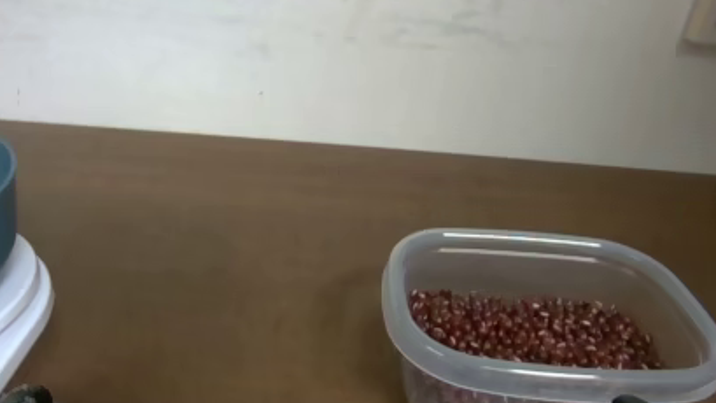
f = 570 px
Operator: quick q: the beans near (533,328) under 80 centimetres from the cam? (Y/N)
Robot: Y
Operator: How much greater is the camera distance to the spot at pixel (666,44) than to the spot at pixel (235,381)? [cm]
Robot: approx. 25.8 centimetres
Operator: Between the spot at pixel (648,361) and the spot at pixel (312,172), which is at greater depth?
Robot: the spot at pixel (312,172)
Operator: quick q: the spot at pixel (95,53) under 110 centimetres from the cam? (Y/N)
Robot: Y
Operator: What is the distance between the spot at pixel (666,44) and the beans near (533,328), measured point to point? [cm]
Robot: approx. 40.5 centimetres
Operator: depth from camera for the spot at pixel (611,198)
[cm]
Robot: approx. 57.3 centimetres
